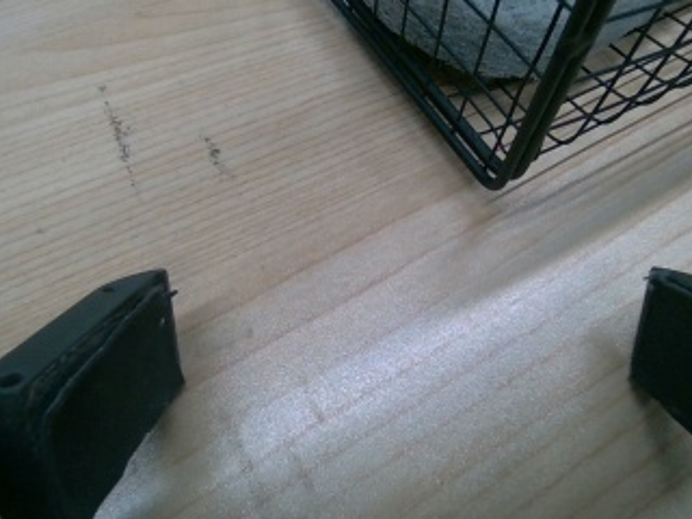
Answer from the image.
Which is nearer to us in this shot, the point at (377, 269) or the point at (662, 299)?
The point at (662, 299)
Which has the larger distance to the camera, the point at (543, 273) or the point at (158, 87)?
The point at (158, 87)
So how far is the point at (236, 282) from the point at (158, 87)? Measure in cm.
6.9 centimeters
please estimate depth for the point at (388, 107)
Measure in cm.
13.4 centimeters
Give me the depth of the point at (236, 282). Measure in cm.
11.0 centimeters
How far into the scene is the point at (238, 169), counting from the camera? Measure in cm.
12.5 centimeters
Kindly provide the distance between the point at (543, 273) and the point at (662, 299). Measure in cm.
3.2 centimeters
